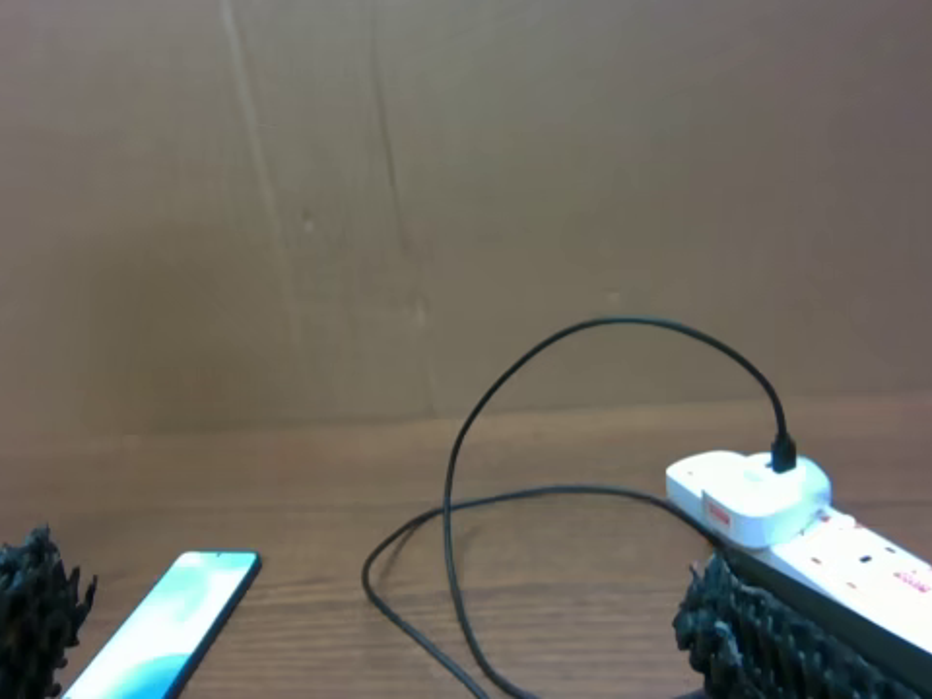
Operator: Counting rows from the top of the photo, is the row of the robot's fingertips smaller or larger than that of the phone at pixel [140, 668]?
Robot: smaller
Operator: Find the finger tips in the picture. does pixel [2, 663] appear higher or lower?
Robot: lower
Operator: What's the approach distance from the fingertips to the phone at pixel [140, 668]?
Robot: 20.7 centimetres
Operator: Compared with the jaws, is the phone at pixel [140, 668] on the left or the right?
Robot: left
